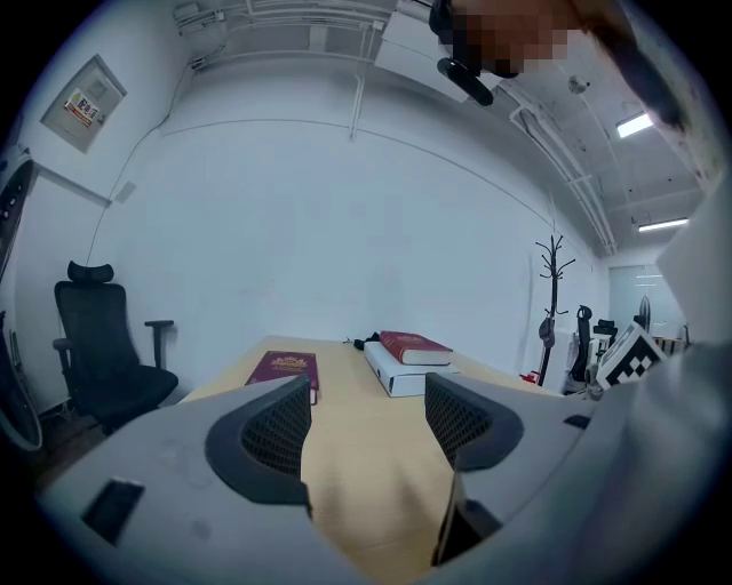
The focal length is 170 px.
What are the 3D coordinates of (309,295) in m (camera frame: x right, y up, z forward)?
(-0.300, -0.017, 0.837)

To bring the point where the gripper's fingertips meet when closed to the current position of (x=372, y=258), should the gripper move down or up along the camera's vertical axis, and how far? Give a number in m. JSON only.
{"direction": "up", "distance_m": 0.232}

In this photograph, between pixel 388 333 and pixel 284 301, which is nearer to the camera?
pixel 388 333

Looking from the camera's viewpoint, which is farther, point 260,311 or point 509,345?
point 509,345

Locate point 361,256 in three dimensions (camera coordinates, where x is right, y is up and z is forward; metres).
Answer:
(-0.039, 0.188, 0.902)

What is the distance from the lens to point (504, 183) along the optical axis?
1.24 metres

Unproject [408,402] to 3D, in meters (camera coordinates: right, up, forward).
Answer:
(0.096, -0.270, 0.372)

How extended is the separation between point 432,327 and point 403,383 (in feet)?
2.25

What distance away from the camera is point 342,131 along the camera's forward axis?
2.872 feet

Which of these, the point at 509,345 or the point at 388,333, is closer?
the point at 388,333

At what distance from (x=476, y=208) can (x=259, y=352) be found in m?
1.59

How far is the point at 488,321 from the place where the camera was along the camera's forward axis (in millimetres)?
1137

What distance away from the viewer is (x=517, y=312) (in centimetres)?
123.8

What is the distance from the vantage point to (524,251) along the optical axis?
1.28 m

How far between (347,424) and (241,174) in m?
1.23

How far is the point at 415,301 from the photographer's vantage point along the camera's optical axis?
979 millimetres

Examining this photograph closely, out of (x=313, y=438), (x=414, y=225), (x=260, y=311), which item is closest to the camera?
(x=313, y=438)

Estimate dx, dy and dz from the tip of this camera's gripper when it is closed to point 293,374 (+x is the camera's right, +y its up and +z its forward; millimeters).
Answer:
(-187, -141, 256)

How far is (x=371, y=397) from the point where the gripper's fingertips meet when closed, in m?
0.35

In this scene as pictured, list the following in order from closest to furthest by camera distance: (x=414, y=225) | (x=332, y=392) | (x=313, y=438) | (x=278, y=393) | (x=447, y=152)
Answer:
(x=278, y=393)
(x=313, y=438)
(x=332, y=392)
(x=414, y=225)
(x=447, y=152)

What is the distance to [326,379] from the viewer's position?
0.45m

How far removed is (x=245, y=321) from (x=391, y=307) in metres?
0.77

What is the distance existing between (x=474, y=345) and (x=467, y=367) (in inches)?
22.94

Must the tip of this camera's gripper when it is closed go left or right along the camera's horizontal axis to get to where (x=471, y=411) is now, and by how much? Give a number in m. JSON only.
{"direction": "right", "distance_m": 0.032}

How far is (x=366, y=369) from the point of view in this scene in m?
0.56

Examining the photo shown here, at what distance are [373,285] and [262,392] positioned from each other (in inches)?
33.97

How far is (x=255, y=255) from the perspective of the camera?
2.527 ft
